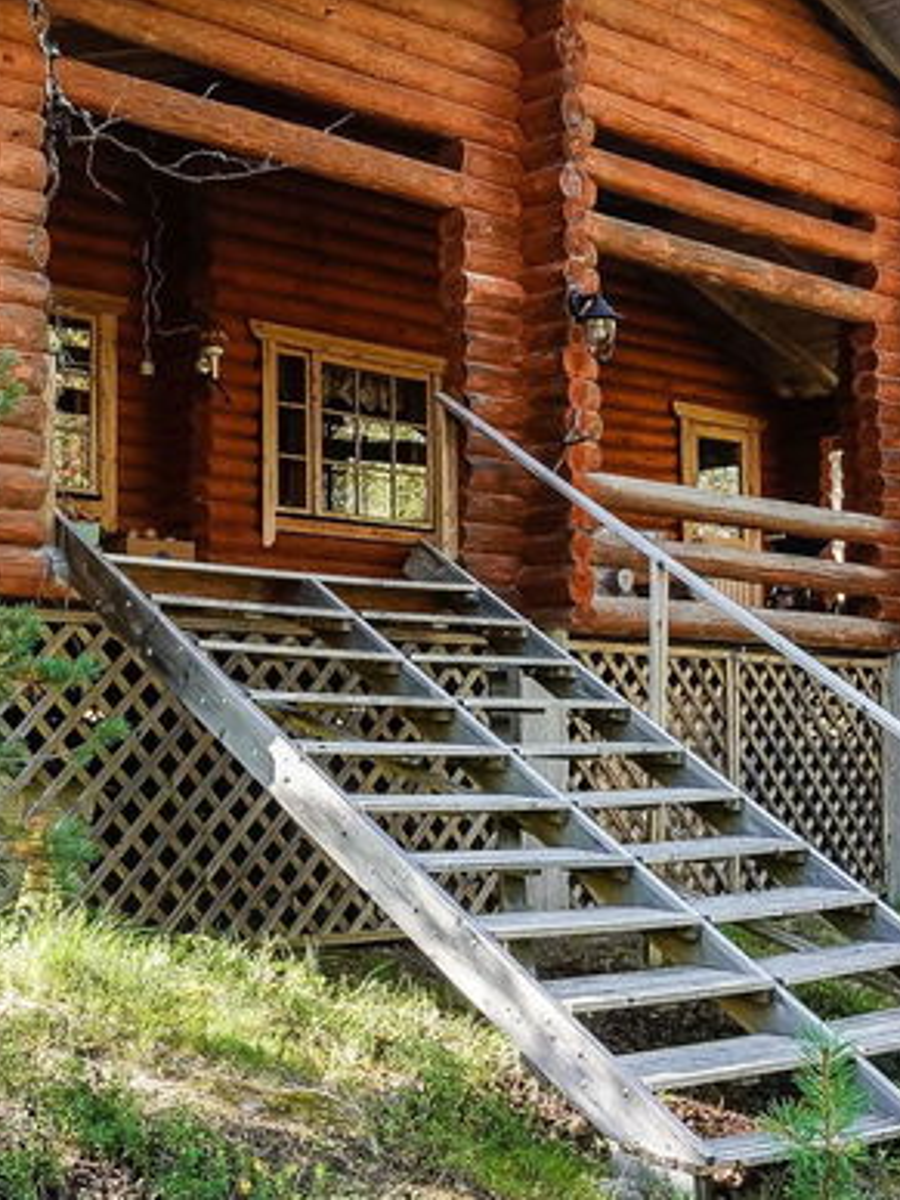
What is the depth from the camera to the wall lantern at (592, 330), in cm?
883.6
